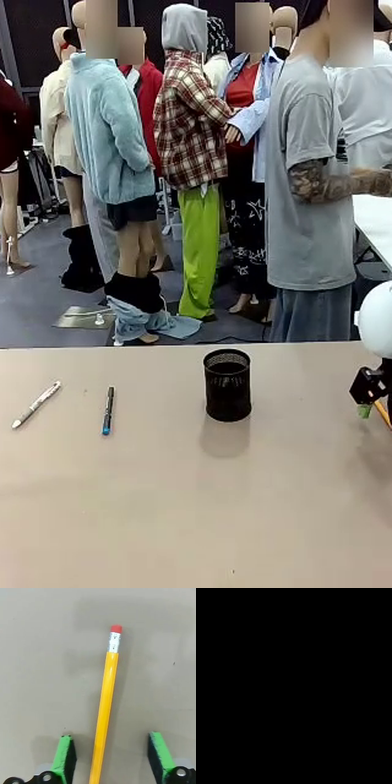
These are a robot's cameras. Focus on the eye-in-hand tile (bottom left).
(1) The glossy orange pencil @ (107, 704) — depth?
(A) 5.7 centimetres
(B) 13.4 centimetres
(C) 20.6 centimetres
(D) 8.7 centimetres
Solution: B
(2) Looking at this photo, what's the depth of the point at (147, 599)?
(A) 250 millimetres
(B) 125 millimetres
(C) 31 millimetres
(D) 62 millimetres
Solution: B
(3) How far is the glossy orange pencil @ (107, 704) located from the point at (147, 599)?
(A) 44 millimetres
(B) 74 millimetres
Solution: B
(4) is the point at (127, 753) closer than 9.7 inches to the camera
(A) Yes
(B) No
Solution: A
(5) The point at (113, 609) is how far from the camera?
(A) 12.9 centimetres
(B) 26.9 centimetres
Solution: A
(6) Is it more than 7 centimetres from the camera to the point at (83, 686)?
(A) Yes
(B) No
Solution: A
